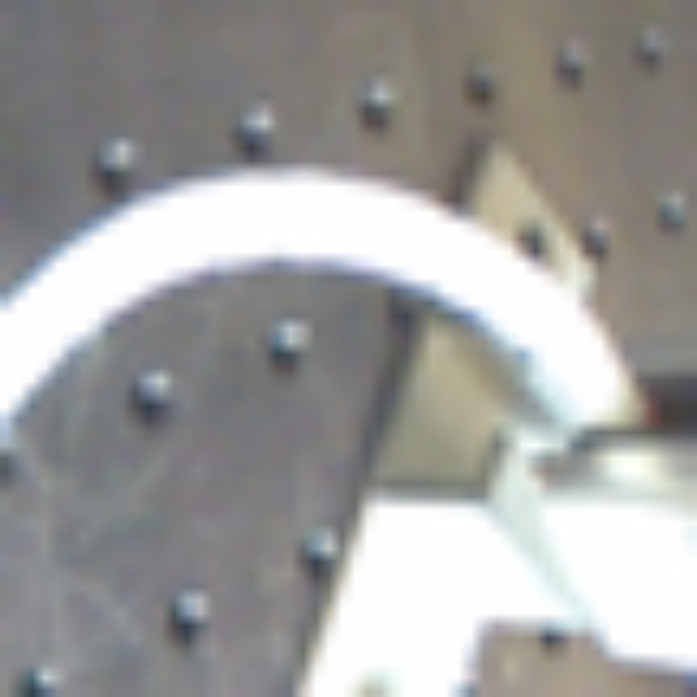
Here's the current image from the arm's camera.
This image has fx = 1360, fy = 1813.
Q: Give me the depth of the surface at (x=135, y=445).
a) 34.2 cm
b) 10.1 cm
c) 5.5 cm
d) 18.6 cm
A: d)
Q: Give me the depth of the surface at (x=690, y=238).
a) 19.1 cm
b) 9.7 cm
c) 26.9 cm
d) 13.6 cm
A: c)
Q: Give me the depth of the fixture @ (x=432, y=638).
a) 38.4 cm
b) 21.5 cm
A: b)
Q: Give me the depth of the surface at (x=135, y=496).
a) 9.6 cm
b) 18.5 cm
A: b)
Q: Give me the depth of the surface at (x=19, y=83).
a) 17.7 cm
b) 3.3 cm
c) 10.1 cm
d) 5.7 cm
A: a)
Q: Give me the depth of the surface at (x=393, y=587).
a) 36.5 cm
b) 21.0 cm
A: b)
